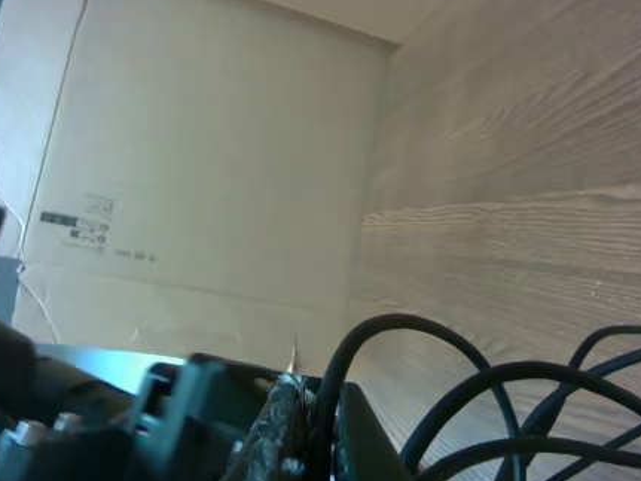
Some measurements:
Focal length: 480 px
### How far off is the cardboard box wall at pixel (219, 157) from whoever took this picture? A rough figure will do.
103 centimeters.

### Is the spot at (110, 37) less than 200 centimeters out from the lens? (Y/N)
Y.

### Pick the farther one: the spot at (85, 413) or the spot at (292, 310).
The spot at (292, 310).

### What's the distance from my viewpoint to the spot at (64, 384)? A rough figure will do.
22 centimeters.

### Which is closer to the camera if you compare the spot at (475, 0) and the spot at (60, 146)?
The spot at (475, 0).

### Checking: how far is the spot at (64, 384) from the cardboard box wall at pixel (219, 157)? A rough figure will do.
85 centimeters.

